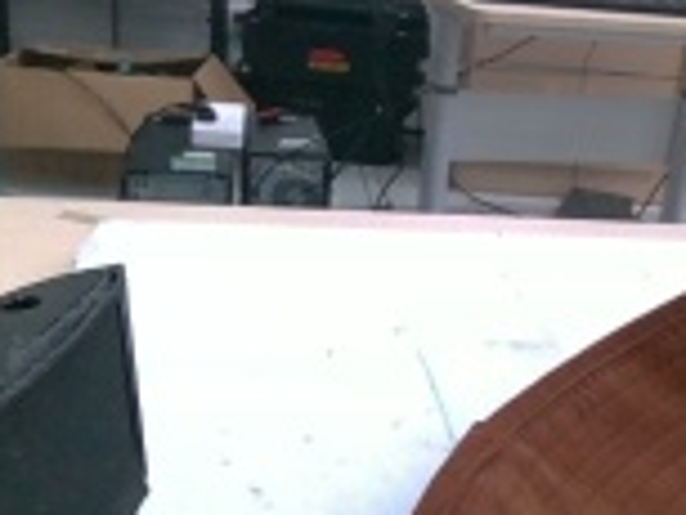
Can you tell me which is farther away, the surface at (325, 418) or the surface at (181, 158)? The surface at (181, 158).
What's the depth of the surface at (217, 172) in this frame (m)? 1.58 metres.
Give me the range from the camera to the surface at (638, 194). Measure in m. 2.92 metres.
